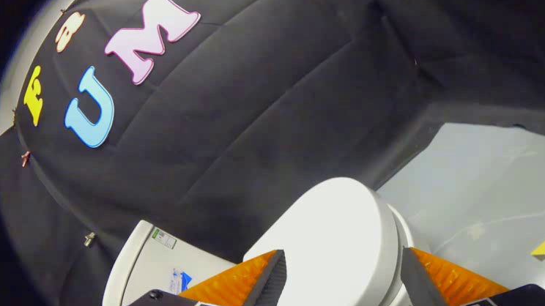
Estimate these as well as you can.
i need the depth for the floor at (x=514, y=202)
Answer in millimetres. Number only. Answer: 316
i need the depth for the surface at (x=479, y=184)
Answer in millimetres. Number only. Answer: 436
i need the depth for the surface at (x=498, y=90)
Answer in millimetres. Number only. Answer: 482
i need the depth for the surface at (x=296, y=89)
Answer in millimetres. Number only. Answer: 779
i need the depth for the surface at (x=231, y=252)
Answer in millimetres. Number only. Answer: 1106
i need the depth for the surface at (x=261, y=96)
Answer in millimetres. Number only. Answer: 787
The surface at (x=441, y=140): how much farther than the surface at (x=461, y=208)? Answer in millimetres. Number only. Answer: 191
